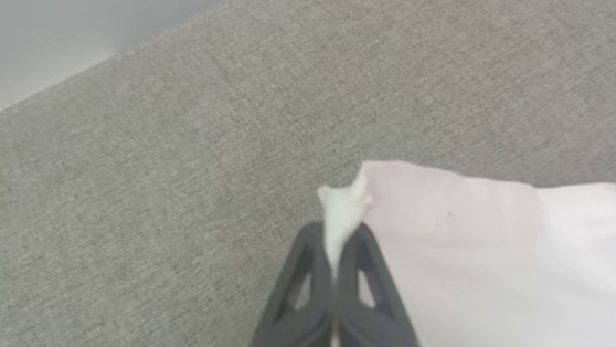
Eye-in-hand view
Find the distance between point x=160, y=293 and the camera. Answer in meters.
0.18
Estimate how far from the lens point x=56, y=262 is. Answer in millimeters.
195
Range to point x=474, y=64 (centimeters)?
22
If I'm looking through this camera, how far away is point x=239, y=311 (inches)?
7
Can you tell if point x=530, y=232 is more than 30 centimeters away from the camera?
No
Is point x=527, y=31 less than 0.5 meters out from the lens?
Yes
